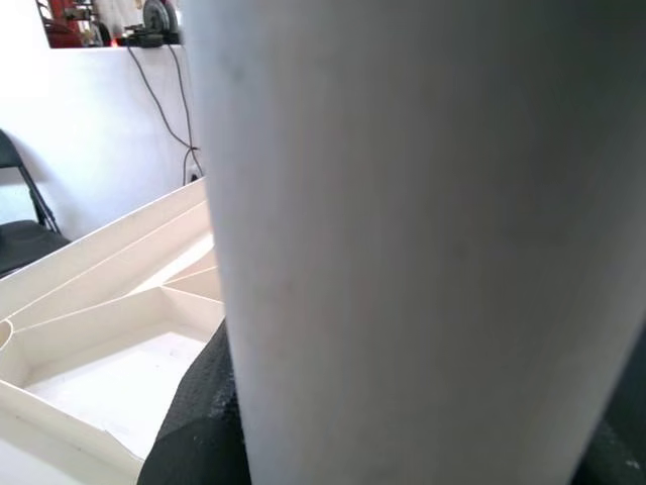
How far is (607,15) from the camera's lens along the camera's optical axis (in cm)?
3.6

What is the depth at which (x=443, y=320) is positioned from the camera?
0.049m

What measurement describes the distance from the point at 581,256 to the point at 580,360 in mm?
15

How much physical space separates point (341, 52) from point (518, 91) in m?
0.018

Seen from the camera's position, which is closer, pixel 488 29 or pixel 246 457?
pixel 488 29

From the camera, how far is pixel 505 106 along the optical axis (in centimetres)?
4.1

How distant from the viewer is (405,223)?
0.046 meters

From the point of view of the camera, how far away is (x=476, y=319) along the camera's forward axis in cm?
4.8

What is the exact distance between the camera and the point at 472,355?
49mm

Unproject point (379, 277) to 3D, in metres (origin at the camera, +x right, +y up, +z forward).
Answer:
(0.006, -0.005, 0.048)

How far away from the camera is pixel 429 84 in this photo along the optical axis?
0.041 m

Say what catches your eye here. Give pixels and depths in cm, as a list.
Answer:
- leg (424,221): 4.5 cm

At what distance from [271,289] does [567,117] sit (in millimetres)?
38

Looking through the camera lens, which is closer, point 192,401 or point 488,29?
point 488,29

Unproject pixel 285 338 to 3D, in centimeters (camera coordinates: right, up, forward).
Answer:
(-0.5, -1.3, 5.5)

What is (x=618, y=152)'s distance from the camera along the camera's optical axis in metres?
0.042
